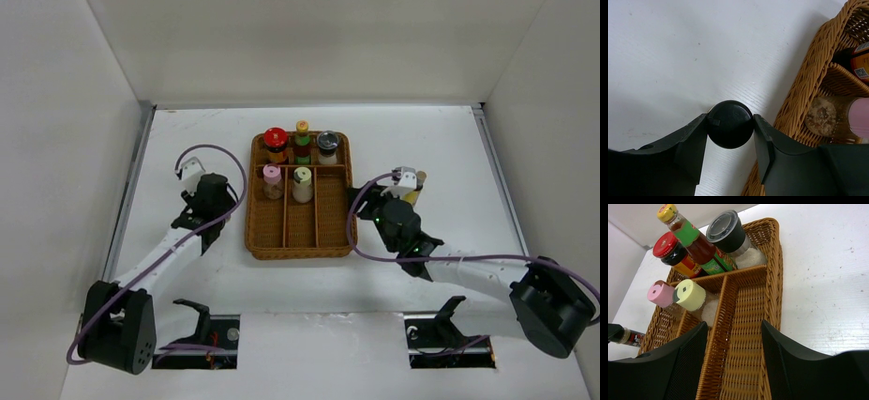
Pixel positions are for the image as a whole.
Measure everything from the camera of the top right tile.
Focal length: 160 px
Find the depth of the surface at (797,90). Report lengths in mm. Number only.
240
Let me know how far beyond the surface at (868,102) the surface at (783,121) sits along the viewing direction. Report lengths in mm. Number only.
57
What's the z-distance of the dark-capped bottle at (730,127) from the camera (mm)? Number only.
133
